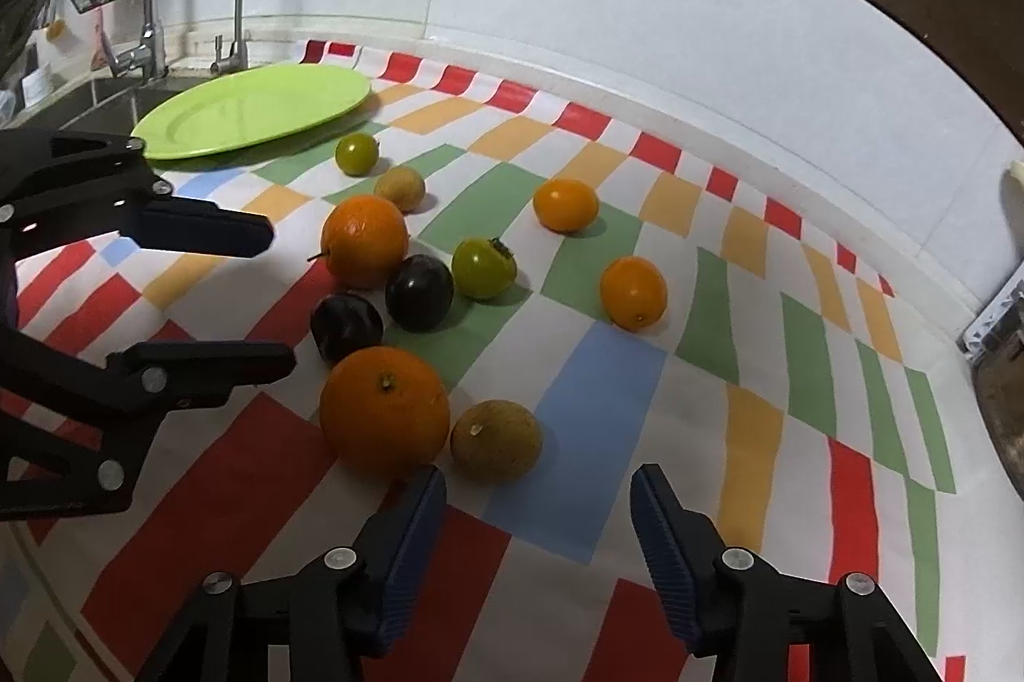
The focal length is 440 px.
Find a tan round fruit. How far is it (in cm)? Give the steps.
Pixel: (497, 439)
Edge pixels: (450, 441), (542, 441)
Span in pixels = 542 - 450 = 92 px
True span ≈ 2.8 cm
Distance from the camera = focal length * true span / span in pixels = 440 * 2.8 / 92 = 13.4 cm
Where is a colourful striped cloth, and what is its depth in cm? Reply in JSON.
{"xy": [779, 392], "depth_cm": 20.6}
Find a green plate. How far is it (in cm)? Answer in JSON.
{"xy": [271, 101], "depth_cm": 29.1}
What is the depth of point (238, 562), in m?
0.101
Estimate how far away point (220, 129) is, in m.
0.248
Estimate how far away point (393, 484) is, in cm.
13.3
